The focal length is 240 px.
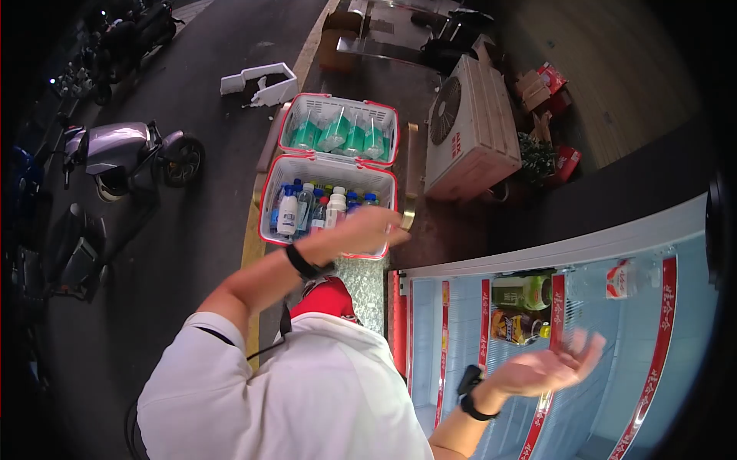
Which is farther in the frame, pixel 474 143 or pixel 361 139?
pixel 474 143

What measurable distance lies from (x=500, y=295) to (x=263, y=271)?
1.857 feet

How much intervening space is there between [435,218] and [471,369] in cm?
122.3

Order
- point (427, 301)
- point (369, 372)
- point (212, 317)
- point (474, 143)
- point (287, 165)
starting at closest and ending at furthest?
point (212, 317)
point (369, 372)
point (287, 165)
point (474, 143)
point (427, 301)

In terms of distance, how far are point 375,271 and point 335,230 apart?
1069 millimetres

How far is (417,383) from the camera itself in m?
1.074

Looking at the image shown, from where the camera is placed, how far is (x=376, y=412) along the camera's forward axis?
0.272m

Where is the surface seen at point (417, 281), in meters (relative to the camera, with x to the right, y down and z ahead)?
(0.263, 0.259, 1.151)

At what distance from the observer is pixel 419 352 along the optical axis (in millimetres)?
1110

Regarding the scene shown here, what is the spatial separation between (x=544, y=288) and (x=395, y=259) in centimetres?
109.8

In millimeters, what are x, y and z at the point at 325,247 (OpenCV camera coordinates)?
(-65, 27, 380)

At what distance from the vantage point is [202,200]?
52.95 inches

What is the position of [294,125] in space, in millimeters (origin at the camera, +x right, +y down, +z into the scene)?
(-295, -438, 881)

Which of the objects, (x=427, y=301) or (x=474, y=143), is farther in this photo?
(x=427, y=301)

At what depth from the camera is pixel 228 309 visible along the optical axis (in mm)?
294

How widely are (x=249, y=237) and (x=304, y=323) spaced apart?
1.076 meters

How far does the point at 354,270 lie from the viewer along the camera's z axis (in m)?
1.404

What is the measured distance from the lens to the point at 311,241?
1.245ft

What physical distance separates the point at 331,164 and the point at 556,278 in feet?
2.382

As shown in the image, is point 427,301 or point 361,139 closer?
point 361,139

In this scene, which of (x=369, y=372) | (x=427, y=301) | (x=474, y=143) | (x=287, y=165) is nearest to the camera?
(x=369, y=372)

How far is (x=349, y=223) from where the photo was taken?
1.272 ft

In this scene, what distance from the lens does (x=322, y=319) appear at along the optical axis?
0.511 m
